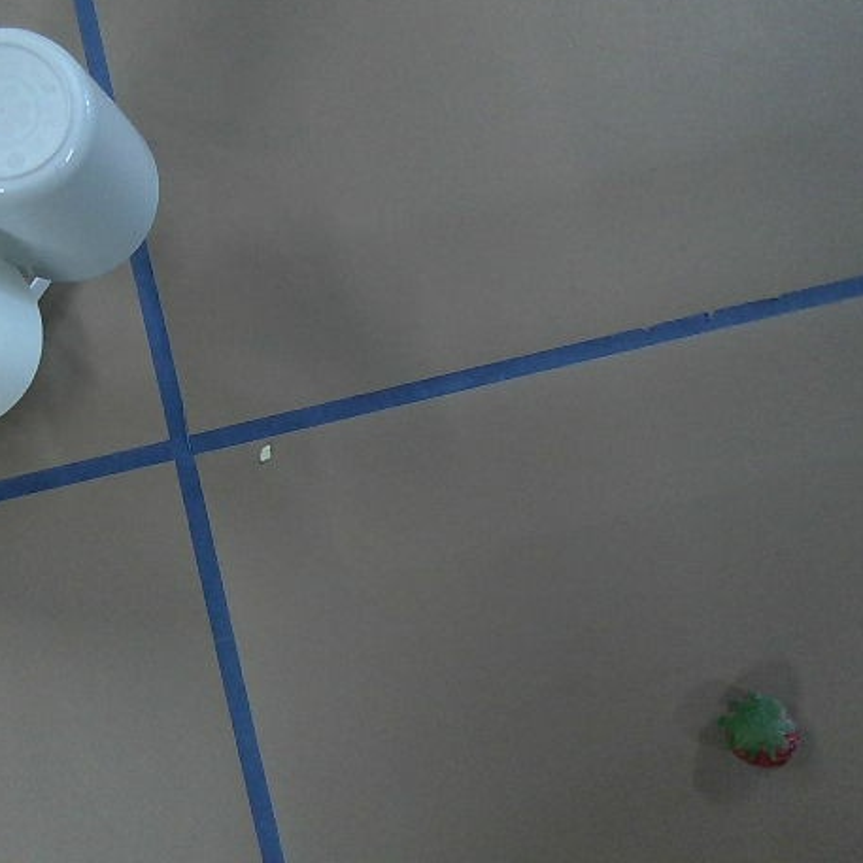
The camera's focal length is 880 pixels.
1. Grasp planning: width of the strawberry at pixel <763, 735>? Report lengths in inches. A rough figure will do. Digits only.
1
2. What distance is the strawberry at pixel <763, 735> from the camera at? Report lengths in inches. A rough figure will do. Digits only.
15
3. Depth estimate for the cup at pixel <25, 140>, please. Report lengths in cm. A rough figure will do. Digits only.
28
